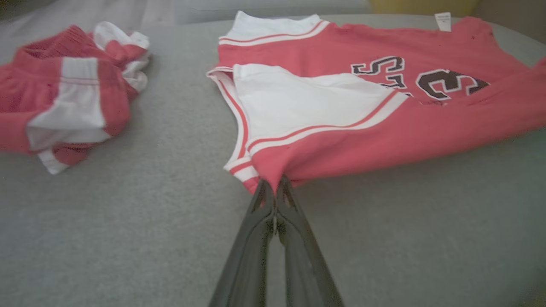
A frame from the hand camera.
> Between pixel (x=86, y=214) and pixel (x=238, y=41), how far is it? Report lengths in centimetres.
Approx. 23.8cm.
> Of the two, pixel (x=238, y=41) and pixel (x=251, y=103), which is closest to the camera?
Pixel (x=251, y=103).
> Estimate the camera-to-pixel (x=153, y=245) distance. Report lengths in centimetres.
Approx. 13.2cm.
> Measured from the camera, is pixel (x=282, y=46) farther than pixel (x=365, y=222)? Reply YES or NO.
YES.
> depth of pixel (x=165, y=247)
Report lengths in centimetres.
Approx. 13.2cm.
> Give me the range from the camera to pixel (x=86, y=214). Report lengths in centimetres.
Approx. 13.9cm.
